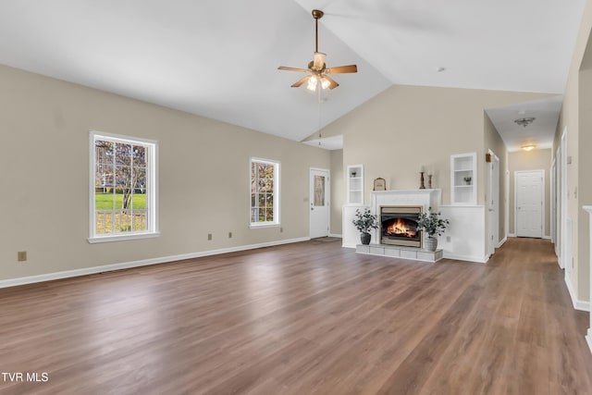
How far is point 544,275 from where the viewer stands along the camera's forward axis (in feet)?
14.6

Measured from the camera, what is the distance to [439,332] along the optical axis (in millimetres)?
2527

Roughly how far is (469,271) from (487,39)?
319 centimetres

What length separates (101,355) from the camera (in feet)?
7.00

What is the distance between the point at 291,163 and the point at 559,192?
211 inches

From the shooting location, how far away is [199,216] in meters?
5.89

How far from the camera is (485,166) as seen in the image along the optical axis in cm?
544

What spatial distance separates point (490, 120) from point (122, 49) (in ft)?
20.5

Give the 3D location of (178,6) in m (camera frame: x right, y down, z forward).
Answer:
(-1.26, -2.06, 3.31)

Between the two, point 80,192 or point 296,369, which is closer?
point 296,369

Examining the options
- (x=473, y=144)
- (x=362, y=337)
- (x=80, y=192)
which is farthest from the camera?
(x=473, y=144)

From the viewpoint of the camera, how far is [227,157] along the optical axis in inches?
252

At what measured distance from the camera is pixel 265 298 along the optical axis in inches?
133

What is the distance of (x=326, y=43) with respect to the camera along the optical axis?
454cm

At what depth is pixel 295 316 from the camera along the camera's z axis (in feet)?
9.32

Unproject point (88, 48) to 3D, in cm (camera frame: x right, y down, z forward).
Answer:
(-249, -178, 368)

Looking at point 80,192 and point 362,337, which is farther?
point 80,192

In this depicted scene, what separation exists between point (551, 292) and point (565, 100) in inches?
104

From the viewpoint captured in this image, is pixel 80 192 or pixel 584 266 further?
pixel 80 192

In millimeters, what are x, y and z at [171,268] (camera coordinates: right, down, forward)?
(-1969, 1127, 4871)

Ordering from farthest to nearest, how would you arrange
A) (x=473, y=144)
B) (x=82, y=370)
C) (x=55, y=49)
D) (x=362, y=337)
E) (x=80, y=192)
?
(x=473, y=144) > (x=80, y=192) > (x=55, y=49) > (x=362, y=337) > (x=82, y=370)

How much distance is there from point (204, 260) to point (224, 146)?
7.67ft

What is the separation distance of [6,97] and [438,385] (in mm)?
5400
